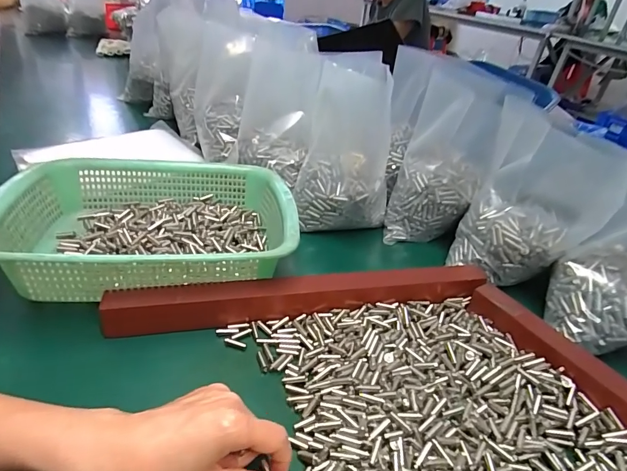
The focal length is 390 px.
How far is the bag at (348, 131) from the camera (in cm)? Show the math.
Edges: (348, 53), (337, 229)
True span ≈ 25.2 cm
Span in pixels = √((348 - 337)² + (229 - 53)²) = 176 px
Distance = focal length × true span / span in pixels = 390 × 25.2 / 176 = 55.8 cm
